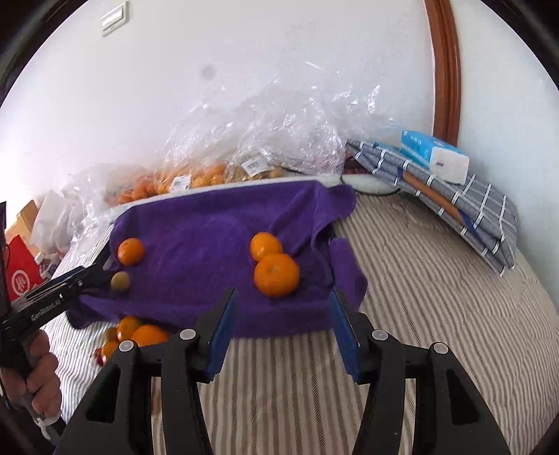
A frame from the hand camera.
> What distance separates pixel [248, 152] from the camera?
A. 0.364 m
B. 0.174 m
A.
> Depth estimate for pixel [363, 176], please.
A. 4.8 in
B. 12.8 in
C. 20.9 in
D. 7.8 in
B.
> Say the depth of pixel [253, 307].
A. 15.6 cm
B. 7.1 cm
A.
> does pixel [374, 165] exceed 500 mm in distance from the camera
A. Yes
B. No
B.
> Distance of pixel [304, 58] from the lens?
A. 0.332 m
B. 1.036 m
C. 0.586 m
A.
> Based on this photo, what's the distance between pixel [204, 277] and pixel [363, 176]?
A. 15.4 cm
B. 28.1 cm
B.
